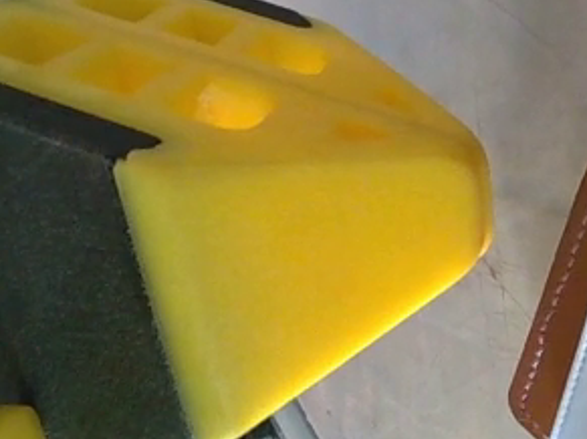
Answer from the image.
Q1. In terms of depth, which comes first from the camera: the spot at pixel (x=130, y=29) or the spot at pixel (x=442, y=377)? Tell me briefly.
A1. Going with the spot at pixel (x=130, y=29).

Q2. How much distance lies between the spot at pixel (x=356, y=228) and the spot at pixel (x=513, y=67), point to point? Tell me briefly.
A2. Roughly 63 millimetres in a straight line.

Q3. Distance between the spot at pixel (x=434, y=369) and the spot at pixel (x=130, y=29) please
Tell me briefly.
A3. That's roughly 125 millimetres.

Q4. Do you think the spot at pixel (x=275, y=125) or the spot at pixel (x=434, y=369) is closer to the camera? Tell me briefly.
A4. The spot at pixel (x=275, y=125) is nearer.

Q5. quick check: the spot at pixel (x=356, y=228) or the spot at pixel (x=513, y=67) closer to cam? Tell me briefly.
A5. That would be the spot at pixel (x=356, y=228).

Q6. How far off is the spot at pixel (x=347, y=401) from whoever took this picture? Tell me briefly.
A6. Roughly 255 millimetres from the viewpoint.

